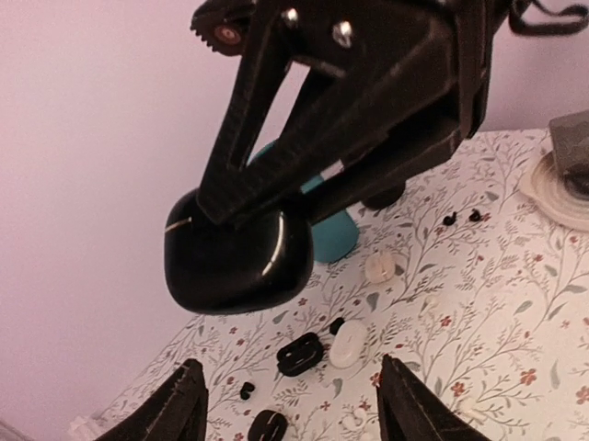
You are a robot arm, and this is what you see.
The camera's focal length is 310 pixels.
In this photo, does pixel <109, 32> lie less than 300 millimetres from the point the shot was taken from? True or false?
False
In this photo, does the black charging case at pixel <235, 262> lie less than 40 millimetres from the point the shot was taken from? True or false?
False
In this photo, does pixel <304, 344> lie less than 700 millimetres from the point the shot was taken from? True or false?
True
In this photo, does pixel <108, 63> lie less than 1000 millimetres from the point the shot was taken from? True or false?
True
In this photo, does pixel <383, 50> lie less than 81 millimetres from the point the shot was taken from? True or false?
True
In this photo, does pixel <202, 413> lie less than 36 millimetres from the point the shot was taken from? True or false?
False
